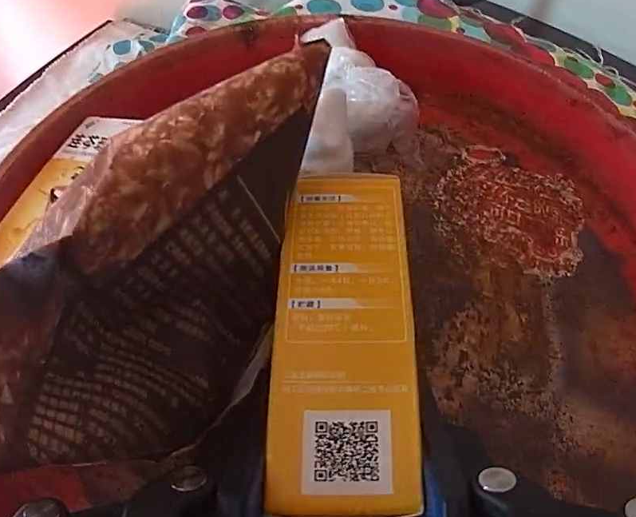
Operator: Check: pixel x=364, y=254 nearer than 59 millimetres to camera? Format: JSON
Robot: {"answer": false}
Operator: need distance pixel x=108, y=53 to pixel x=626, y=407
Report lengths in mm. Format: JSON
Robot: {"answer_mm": 600}
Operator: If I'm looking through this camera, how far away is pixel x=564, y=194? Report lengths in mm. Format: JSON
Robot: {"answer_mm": 227}
